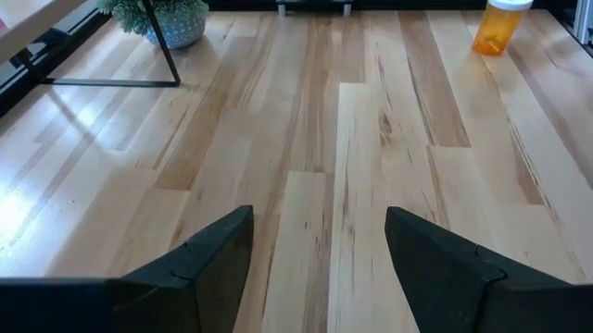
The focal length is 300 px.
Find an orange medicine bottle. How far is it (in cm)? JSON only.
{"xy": [488, 36], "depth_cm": 38.7}
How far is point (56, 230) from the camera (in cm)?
26.4
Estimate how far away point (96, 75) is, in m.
0.420
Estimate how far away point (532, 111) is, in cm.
32.6
